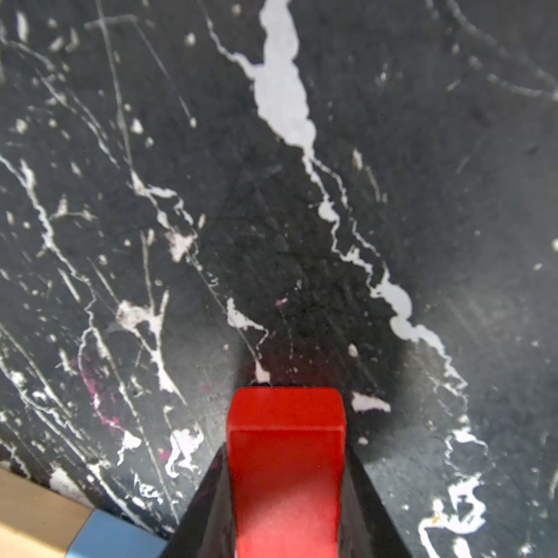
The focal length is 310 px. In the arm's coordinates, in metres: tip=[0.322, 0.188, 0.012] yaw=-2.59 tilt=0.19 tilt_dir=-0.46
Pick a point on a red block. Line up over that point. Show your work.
Red block: at (284, 423)
Where the gripper would land: (293, 461)
Error right in the picture ≈ -0.001 m
Error up in the picture ≈ 0.024 m
Picture right, in the arm's axes = (cos(yaw), sin(yaw)) = (cos(-2.59), sin(-2.59)) = (-0.852, -0.524)
Picture up, in the arm's axes = (-sin(yaw), cos(yaw)) = (0.524, -0.852)
Move = error right · picture right + error up · picture up = -0.001 · (-0.852, -0.524) + 0.024 · (0.524, -0.852) = (0.013, -0.020) m
Goal = tip + move = (0.322, 0.188) + (0.013, -0.020) = (0.335, 0.168) m
Length of the move = √(0.013² + (-0.020)²) = 0.024 m
Lined up already (within 0.02 m)? 0.024 ≥ 0.02, so no
